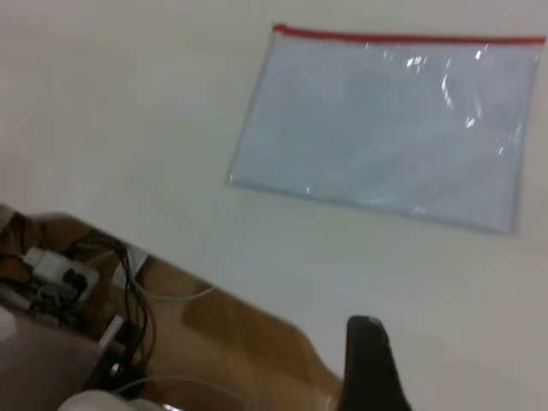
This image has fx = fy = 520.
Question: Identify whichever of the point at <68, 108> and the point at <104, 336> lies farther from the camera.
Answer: The farther one is the point at <104, 336>.

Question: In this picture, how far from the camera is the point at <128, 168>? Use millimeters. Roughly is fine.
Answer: Its depth is about 644 millimetres.

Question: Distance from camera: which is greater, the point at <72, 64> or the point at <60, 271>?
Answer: It would be the point at <60, 271>.

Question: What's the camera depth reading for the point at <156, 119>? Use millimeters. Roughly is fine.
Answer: The depth is 663 millimetres.

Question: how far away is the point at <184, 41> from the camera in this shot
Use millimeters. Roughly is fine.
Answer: It's 702 millimetres away.

